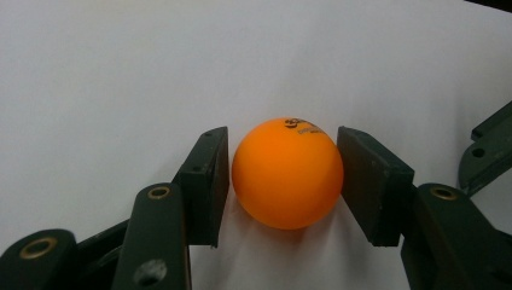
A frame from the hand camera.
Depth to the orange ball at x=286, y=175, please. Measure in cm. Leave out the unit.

7.1

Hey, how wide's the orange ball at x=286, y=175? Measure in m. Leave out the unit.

0.034

